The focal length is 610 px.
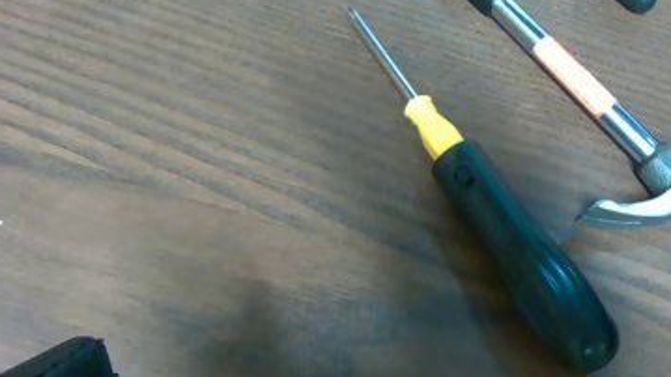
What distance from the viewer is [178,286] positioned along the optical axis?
0.609 feet

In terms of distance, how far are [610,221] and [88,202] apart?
165 millimetres

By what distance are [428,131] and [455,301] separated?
5.6 cm

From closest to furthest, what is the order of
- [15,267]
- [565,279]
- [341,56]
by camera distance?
[565,279], [15,267], [341,56]

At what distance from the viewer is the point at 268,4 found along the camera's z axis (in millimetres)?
232

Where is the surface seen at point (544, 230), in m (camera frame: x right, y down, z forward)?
(0.068, 0.014, 0.190)

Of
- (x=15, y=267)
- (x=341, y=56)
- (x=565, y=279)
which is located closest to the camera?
(x=565, y=279)

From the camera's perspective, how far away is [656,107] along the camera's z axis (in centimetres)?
21.1

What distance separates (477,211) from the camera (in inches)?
7.10

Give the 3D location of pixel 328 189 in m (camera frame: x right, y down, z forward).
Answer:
(-0.002, 0.000, 0.198)

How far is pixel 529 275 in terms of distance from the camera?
16.8 centimetres

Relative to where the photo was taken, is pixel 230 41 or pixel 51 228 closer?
pixel 51 228

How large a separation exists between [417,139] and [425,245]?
3.8 centimetres

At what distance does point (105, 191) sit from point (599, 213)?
0.515 ft

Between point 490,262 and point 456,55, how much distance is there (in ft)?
0.265

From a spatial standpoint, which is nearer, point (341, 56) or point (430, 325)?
point (430, 325)

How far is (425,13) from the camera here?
0.754 feet

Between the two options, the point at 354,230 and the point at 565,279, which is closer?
the point at 565,279

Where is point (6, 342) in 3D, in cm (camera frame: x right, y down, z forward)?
(-8.9, 4.2, 18.0)

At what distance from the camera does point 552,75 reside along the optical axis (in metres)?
0.214

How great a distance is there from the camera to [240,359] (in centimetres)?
17.6

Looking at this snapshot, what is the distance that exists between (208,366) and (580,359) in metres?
0.102

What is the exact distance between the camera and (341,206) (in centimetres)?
19.6
